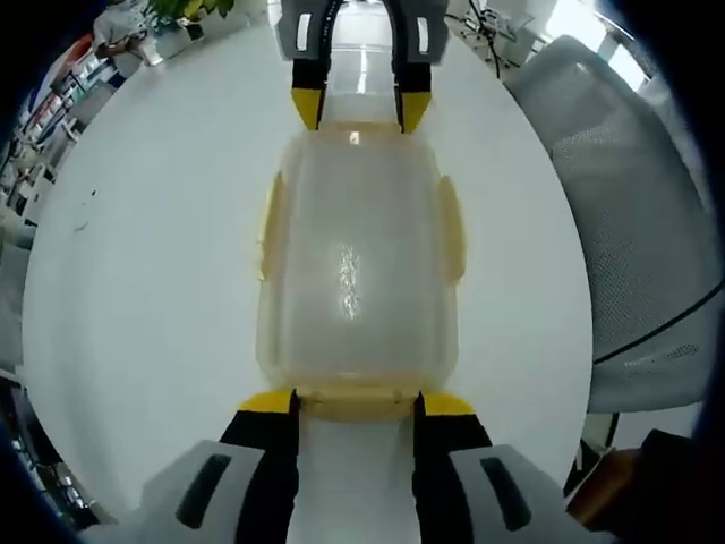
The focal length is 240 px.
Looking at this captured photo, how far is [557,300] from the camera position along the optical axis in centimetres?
13.9

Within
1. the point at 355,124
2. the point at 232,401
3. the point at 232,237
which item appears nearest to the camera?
the point at 232,401

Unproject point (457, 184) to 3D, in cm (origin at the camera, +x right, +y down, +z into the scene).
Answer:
(7.3, -7.2, 15.8)

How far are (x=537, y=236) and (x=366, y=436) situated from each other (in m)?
0.190

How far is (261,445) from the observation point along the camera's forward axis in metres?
0.060

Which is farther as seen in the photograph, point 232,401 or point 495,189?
point 495,189

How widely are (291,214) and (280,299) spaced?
56 mm

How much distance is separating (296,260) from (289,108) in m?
0.159

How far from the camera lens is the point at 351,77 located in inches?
7.60

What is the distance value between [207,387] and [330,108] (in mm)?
245

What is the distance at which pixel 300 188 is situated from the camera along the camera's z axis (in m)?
0.153

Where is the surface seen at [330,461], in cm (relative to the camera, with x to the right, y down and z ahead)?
(-1.8, 11.0, 11.4)

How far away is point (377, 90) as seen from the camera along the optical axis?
18.6 centimetres

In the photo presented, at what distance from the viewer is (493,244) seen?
0.147 m

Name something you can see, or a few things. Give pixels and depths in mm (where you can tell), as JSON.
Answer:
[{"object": "white bench", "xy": [147, 272]}, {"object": "container", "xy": [356, 266], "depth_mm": 140}]

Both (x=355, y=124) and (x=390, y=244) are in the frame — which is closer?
(x=390, y=244)

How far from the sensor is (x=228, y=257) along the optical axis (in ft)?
0.469

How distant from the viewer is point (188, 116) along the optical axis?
0.187 meters
